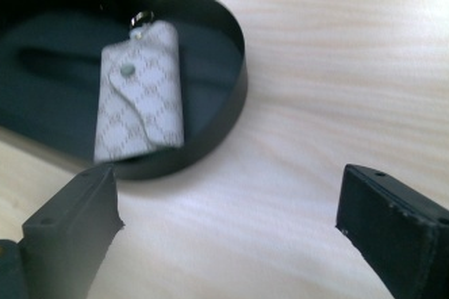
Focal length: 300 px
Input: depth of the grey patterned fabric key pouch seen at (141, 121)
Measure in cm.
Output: 19 centimeters.
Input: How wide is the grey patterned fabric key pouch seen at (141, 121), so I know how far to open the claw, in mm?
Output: 57 millimeters.
